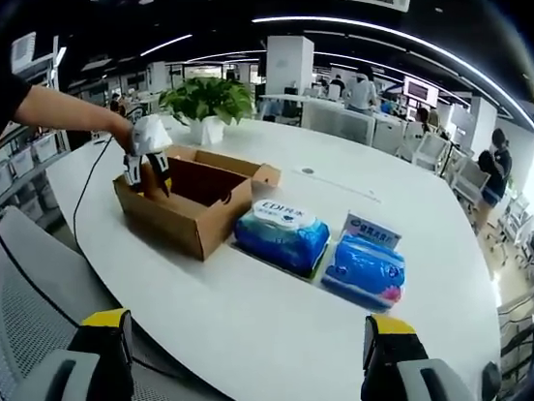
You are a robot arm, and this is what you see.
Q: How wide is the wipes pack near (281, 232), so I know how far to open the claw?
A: 9.8cm
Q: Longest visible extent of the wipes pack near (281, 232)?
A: 14.4cm
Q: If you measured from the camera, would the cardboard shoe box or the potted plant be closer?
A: the cardboard shoe box
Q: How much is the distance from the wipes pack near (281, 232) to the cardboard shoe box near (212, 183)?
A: 20.7cm
